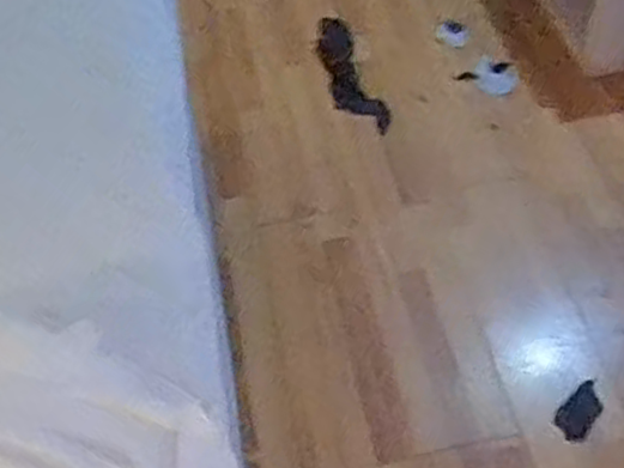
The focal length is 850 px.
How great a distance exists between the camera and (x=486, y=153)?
203.2cm

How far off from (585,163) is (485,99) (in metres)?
0.31

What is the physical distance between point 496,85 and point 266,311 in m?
1.00

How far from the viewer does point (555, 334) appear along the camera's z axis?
1758 mm

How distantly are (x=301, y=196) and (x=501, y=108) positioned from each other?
57.7cm

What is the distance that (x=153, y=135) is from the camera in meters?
1.34

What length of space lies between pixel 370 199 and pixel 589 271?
1.721 ft

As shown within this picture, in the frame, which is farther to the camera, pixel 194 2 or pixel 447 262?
pixel 194 2

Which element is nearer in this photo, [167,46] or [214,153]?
[167,46]

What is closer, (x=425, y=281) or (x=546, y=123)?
(x=425, y=281)

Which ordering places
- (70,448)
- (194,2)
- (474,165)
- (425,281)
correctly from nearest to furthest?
(70,448)
(425,281)
(474,165)
(194,2)

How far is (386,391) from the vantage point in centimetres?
163.1

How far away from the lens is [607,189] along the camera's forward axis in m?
2.02

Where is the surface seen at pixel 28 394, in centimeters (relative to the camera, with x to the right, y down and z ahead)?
(-27.7, 15.6, 85.1)

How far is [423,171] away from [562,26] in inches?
31.06

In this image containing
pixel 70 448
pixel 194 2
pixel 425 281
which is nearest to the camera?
pixel 70 448

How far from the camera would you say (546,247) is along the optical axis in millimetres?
1898

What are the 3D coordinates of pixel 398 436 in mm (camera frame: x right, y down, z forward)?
(160, 373, 1584)

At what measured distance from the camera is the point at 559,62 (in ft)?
7.81

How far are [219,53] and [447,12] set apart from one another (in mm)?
627

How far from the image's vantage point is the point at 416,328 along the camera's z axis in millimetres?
1731

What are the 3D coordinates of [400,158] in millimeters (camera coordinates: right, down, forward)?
(217, -185, 2075)

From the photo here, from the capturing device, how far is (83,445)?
2.585 ft
